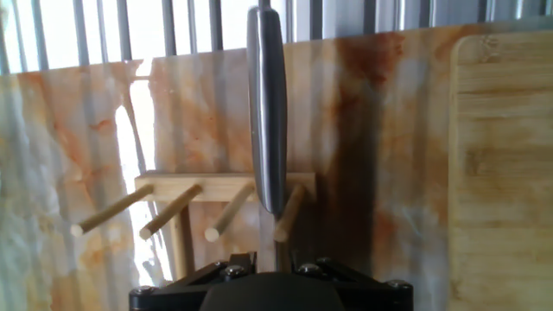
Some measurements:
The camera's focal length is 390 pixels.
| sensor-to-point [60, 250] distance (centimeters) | 38.1 |
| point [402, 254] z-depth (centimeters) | 32.5 |
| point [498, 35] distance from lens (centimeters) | 26.5 |
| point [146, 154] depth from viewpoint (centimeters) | 34.6 |
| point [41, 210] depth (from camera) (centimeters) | 37.5 |
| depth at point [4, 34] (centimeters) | 34.4 |
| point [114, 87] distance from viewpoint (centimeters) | 33.8 |
